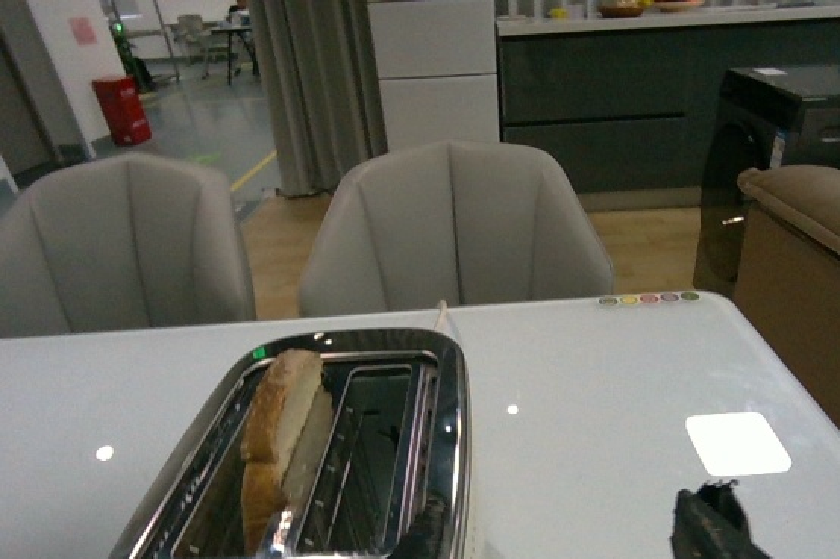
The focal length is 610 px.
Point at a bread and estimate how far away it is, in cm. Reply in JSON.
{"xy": [291, 382], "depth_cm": 29.3}
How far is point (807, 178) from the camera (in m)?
1.408
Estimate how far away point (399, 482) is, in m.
0.279
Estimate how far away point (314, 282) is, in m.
0.883
